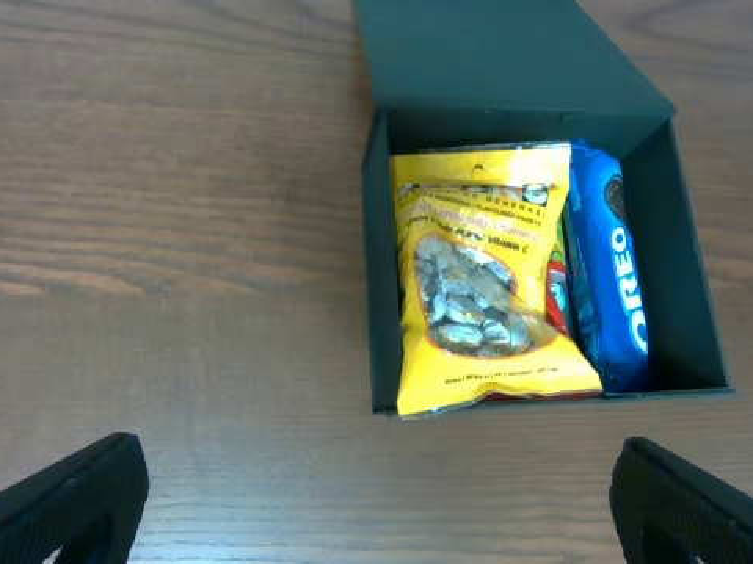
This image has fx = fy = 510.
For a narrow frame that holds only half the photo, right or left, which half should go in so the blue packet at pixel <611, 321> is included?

right

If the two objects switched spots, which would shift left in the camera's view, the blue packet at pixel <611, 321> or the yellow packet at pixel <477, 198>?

the blue packet

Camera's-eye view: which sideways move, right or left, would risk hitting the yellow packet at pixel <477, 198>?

right

